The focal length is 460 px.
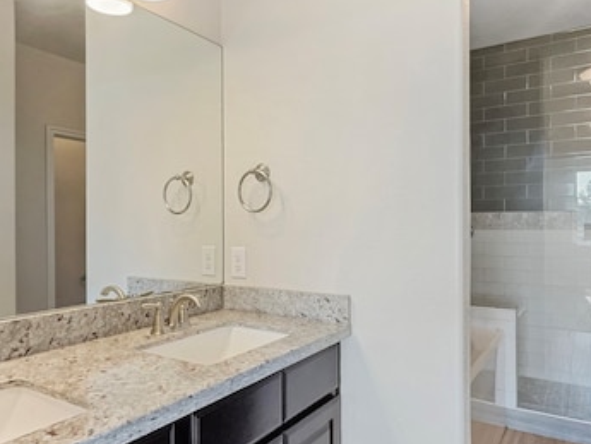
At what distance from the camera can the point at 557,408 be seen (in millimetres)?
2731

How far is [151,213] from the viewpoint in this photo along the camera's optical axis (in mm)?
1820

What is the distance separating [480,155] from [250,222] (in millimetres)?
2060

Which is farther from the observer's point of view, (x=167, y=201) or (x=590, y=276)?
(x=590, y=276)

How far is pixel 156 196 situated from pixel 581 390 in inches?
106

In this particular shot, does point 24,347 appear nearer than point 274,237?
Yes

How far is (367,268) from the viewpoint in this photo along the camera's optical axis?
1571mm

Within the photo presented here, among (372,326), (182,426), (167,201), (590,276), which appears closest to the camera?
(182,426)

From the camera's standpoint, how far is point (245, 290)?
1875mm

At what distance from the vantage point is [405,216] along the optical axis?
1.50 meters

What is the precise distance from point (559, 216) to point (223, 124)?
222cm

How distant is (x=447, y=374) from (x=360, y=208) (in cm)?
61

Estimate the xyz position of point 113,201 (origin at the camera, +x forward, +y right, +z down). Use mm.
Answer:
(1681, -667, -72)

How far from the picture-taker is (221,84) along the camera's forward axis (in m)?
1.97

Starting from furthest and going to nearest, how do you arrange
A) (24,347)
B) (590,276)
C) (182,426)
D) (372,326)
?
(590,276) > (372,326) > (24,347) > (182,426)

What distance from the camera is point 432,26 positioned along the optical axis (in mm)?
1479

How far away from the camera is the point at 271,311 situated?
5.89 ft

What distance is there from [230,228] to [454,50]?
3.53 ft

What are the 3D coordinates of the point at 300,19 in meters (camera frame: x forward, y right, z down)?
(1.75, 0.02, -0.76)

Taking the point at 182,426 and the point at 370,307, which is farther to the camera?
the point at 370,307

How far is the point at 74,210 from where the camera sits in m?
1.54

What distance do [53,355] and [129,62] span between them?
108 cm

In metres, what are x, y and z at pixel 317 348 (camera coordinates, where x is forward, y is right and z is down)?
(1.42, 0.07, 0.40)
